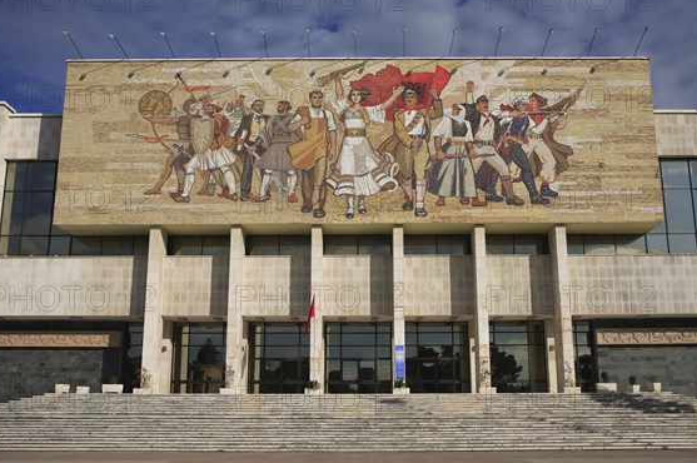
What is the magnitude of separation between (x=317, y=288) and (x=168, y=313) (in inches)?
342

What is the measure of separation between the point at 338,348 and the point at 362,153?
11.6 metres

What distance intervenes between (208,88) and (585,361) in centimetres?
2665

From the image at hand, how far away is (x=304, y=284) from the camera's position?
129 ft

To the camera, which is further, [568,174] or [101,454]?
[568,174]

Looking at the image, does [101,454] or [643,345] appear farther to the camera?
[643,345]

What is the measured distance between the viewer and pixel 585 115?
3917cm

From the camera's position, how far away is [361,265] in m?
39.5

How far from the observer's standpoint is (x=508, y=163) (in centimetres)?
3879

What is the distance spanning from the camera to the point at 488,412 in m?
30.7

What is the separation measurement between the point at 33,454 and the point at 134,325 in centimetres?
1647

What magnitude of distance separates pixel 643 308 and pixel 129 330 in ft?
96.2

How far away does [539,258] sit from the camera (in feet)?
129

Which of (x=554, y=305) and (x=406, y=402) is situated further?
(x=554, y=305)

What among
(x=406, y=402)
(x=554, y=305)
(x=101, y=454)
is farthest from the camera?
(x=554, y=305)

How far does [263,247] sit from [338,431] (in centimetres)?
1603

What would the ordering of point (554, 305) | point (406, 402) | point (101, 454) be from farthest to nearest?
point (554, 305)
point (406, 402)
point (101, 454)

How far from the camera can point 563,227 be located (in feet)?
126

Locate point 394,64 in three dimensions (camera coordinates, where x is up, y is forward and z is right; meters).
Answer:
(9.62, 39.94, 2.67)

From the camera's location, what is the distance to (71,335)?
40152 mm

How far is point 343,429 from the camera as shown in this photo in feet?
91.5

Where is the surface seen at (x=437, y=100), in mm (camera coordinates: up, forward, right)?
(7442, 39442, 5057)

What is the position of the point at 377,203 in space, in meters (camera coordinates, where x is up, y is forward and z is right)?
(1.57, 38.58, 1.60)
